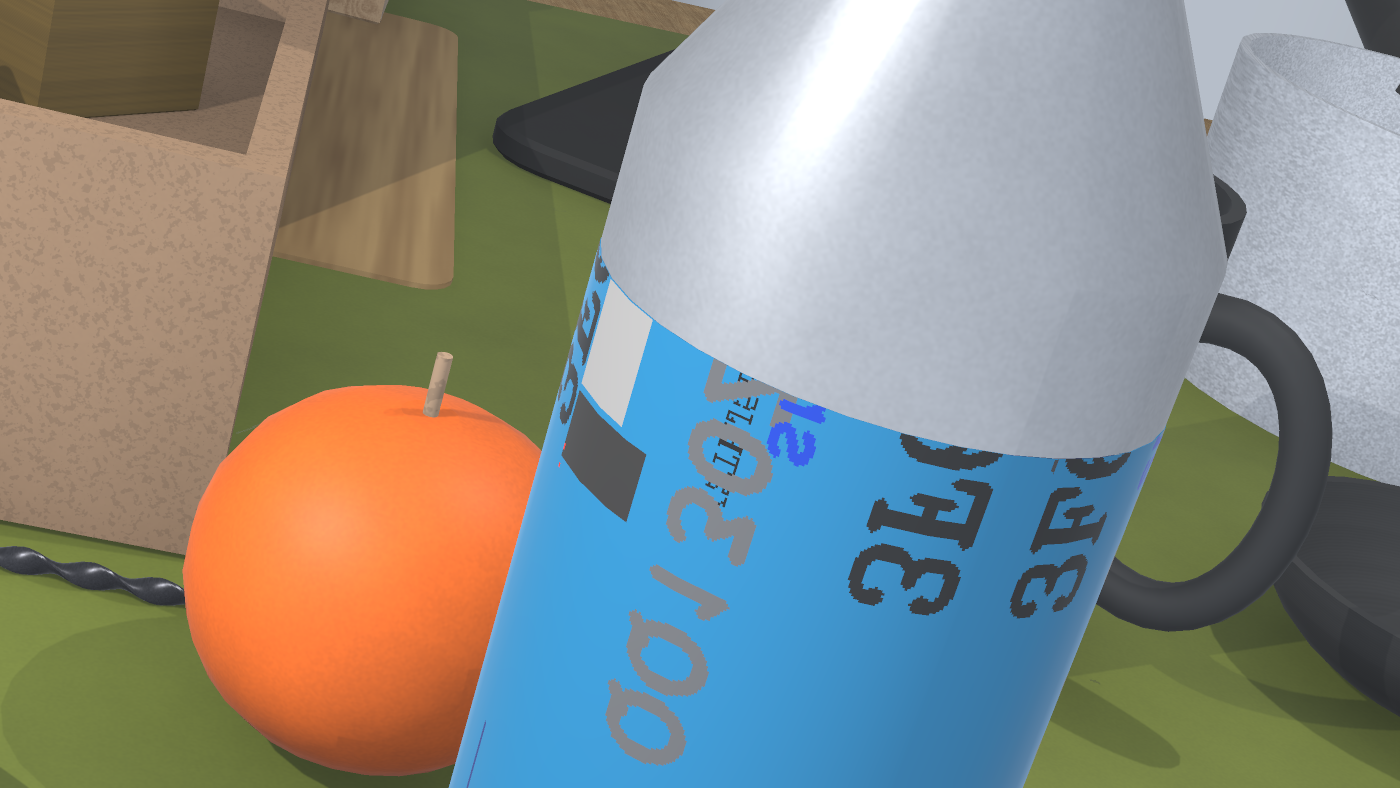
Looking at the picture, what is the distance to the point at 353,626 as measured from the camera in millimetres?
310

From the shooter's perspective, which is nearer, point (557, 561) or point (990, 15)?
point (990, 15)

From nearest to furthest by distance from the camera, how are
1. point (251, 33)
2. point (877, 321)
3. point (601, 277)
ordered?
point (877, 321) → point (601, 277) → point (251, 33)

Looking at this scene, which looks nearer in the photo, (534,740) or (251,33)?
(534,740)

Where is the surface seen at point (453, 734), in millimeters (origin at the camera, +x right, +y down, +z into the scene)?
(-38, 52, 323)

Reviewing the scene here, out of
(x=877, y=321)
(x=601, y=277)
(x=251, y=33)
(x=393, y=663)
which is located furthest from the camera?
(x=251, y=33)

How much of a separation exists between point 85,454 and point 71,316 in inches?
1.04

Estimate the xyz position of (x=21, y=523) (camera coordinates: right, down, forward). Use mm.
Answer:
(-122, 23, 381)

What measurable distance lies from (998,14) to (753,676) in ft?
0.25

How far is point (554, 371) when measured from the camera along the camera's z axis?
0.52 m

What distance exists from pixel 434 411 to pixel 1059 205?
0.14m

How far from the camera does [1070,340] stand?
21.8 cm

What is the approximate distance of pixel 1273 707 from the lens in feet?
1.50

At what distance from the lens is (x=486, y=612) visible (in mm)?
316

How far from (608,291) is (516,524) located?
91mm

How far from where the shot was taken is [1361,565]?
0.52m

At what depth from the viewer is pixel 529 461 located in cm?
33.4

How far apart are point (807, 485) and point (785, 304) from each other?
2.0 cm

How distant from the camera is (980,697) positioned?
9.35 inches

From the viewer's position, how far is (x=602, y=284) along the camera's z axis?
24.1 cm

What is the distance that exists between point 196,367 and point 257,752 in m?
0.07

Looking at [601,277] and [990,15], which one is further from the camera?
[601,277]

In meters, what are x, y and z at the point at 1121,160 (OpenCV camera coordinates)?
(0.044, -0.024, 0.219)
